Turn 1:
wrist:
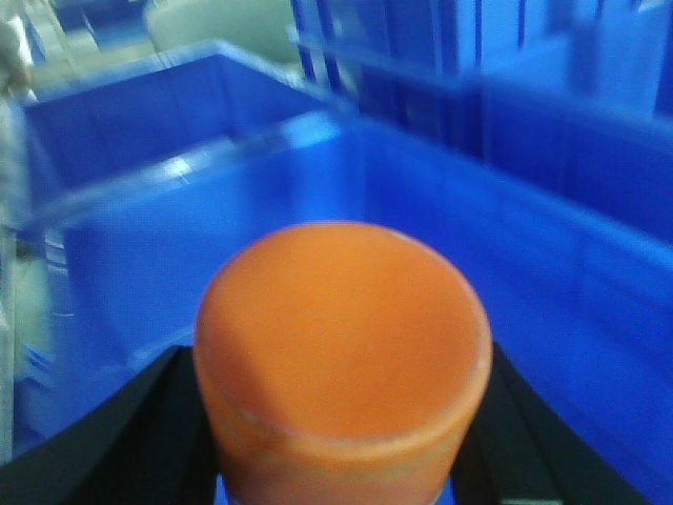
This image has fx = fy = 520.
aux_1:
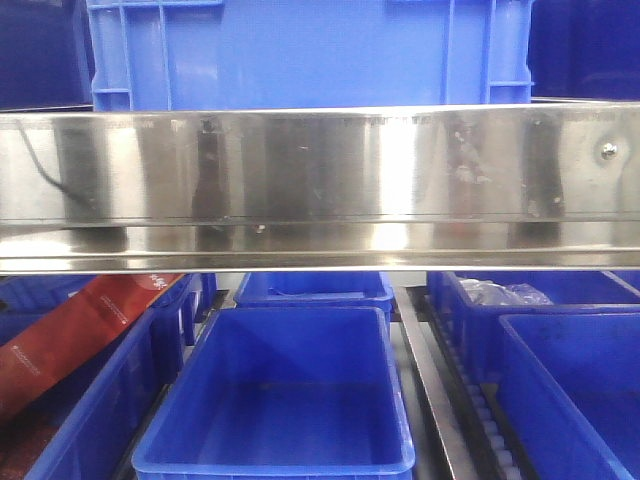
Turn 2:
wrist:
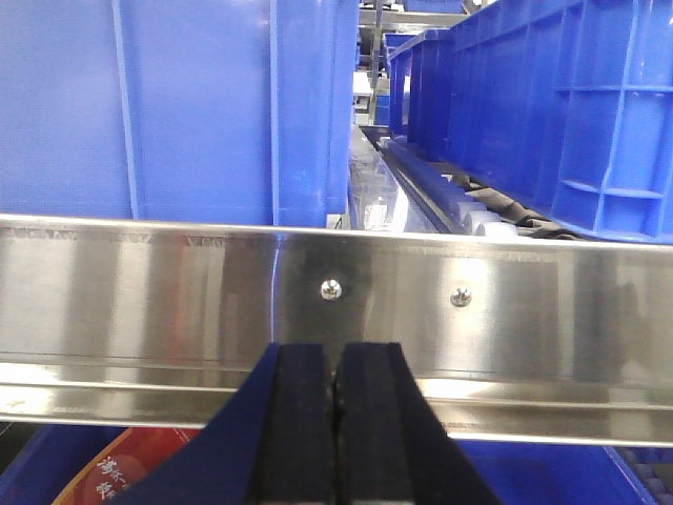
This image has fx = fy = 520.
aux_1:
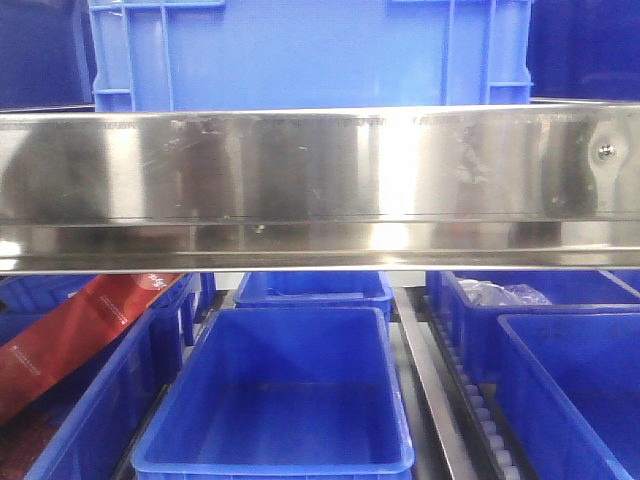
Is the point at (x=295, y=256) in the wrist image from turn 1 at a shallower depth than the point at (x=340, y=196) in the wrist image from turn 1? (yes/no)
Yes

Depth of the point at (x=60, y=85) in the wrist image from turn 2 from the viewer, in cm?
Somewhere near 22.8 centimeters.

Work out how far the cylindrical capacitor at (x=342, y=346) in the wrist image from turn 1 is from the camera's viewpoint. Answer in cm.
Maybe 7.9 centimeters.

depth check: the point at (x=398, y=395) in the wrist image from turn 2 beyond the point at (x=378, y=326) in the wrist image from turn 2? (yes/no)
No

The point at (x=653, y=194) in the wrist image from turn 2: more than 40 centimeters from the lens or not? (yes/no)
No

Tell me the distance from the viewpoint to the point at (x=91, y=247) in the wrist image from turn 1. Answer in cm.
The depth is 46.1 centimeters.

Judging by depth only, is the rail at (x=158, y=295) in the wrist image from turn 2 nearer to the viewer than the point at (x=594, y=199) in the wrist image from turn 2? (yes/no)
Yes

